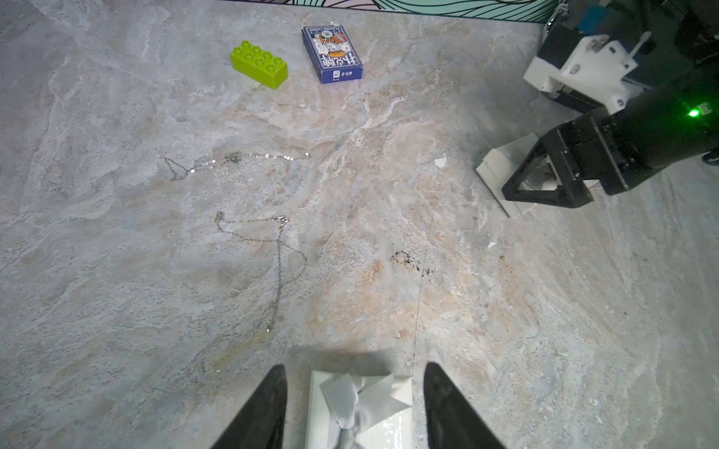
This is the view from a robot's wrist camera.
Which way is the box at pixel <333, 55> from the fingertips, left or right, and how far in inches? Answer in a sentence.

Laterally, the box at pixel <333, 55> lies away from the gripper tips by 1.1 in left.

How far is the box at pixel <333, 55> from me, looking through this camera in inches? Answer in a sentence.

The z-distance from the camera to the box at pixel <333, 55> is 13.5 in.

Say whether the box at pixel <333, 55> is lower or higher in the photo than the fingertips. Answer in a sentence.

In the photo, the box at pixel <333, 55> appears higher than the fingertips.

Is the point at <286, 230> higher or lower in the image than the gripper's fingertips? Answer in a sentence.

In the image, the point at <286, 230> appears higher than the gripper's fingertips.

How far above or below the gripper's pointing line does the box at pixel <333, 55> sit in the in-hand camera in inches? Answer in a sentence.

In the wrist view, the vertical jog that puts the tool tip in line with the box at pixel <333, 55> is 5.2 in up.

